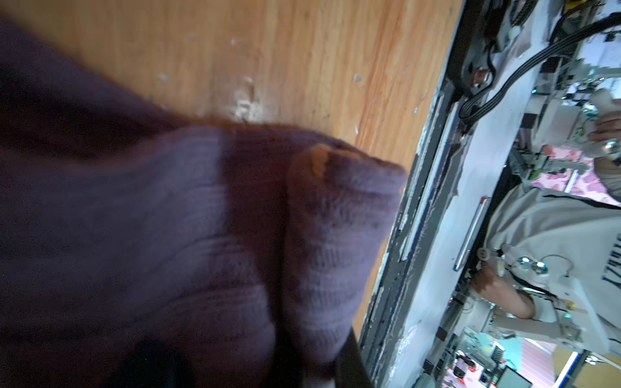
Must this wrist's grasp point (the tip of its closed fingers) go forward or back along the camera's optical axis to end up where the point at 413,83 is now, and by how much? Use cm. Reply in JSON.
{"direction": "forward", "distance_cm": 2.3}

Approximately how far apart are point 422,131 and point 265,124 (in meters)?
0.116

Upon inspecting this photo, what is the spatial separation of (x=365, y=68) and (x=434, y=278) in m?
0.343

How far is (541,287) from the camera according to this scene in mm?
755

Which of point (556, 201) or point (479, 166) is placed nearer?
point (479, 166)

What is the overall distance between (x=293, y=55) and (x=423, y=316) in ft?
1.414

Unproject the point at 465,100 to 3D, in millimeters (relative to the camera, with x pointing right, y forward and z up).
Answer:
(127, 183, 68)

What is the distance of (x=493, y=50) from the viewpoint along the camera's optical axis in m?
0.165

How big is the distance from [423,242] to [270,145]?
0.699 ft

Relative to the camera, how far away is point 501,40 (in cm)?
15.6

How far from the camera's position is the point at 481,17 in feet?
0.452

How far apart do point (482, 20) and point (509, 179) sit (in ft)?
2.998

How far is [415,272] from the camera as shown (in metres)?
0.238

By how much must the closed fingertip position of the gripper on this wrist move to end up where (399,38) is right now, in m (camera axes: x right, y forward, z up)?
(0.039, 0.004, 0.113)

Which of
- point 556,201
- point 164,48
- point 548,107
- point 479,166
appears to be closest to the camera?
point 164,48

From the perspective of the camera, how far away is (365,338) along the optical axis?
0.203 m

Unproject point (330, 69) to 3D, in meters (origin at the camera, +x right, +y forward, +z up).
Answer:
(0.005, 0.077, 0.039)

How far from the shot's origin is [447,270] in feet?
1.291

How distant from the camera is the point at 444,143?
0.185m

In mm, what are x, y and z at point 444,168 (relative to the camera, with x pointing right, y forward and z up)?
(119, 200, 16)

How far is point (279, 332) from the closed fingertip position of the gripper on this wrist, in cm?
2.9

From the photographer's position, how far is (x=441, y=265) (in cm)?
34.4

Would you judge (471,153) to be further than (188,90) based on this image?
Yes

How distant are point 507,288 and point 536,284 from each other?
9.1cm

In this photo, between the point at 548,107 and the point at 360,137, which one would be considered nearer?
the point at 360,137

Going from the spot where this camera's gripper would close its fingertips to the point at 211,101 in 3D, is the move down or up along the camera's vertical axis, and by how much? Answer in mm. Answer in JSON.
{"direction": "up", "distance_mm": 71}

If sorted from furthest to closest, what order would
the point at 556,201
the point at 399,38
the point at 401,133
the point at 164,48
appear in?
the point at 556,201 > the point at 401,133 > the point at 399,38 > the point at 164,48
